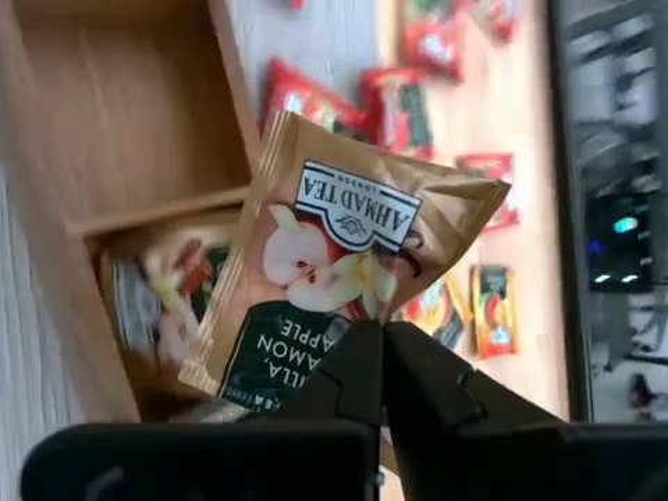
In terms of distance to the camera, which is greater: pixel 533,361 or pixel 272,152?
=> pixel 533,361
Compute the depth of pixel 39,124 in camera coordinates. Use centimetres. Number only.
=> 13
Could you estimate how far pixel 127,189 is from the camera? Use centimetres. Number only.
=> 18
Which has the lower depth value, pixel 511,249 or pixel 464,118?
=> pixel 464,118
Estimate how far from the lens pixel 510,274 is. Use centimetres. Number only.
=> 41
